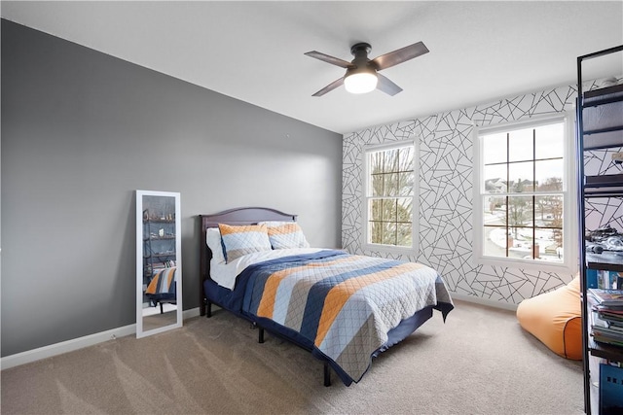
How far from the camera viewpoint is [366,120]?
171 inches

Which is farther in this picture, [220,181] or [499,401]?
[220,181]

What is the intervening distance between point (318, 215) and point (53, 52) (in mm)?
3558

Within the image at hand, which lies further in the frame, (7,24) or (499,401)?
(7,24)

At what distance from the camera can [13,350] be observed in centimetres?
213

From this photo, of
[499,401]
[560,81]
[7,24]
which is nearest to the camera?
[499,401]

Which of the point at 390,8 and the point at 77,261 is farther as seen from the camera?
the point at 77,261

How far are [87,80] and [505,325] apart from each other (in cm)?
458

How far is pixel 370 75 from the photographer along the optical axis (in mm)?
2277

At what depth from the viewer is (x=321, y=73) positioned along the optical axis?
284cm

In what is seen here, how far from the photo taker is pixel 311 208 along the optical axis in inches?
182

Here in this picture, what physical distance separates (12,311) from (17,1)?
219cm

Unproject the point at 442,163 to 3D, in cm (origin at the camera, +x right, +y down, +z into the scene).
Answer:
(181, -61, 397)

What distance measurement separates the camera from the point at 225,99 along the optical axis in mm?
3465

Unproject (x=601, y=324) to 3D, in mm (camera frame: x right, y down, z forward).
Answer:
(1284, 518, 1271)

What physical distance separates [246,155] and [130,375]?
2551mm

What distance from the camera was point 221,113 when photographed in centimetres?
343

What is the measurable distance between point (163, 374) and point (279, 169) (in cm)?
279

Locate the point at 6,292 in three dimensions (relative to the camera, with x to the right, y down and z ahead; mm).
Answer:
(-2250, 624, 2115)

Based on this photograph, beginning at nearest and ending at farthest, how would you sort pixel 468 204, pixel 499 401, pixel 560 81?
pixel 499 401 → pixel 560 81 → pixel 468 204

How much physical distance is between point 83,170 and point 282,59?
1992 millimetres

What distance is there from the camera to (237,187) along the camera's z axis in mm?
3607

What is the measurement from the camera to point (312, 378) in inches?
79.0
